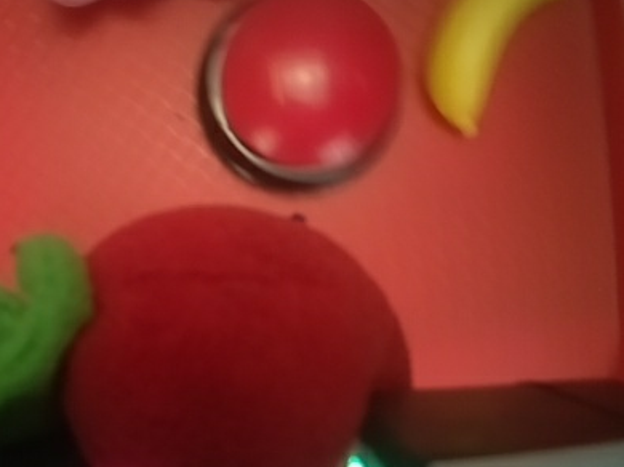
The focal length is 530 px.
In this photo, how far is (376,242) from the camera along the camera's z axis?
0.803 ft

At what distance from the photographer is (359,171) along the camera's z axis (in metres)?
0.229

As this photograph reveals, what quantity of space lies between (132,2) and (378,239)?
0.145 m

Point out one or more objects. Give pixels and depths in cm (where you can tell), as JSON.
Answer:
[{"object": "dark-red plush fruit", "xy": [237, 370]}, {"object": "red button", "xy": [303, 77], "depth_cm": 20.0}]

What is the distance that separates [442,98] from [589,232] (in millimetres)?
101

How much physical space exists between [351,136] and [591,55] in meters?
0.130

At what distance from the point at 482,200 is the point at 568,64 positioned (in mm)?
73

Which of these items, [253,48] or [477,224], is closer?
[253,48]

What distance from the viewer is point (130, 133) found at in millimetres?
218

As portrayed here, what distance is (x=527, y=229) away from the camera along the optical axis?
260mm

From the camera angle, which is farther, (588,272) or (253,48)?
(588,272)

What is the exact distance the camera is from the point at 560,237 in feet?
0.865

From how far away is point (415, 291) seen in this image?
9.87 inches

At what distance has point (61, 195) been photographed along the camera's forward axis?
0.214 meters

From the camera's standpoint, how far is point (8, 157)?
0.208 metres

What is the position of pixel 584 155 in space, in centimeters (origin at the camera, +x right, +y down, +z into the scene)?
(12.7, -3.6, 26.3)

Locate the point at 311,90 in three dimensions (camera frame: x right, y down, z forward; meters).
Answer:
(0.000, -0.053, 0.201)
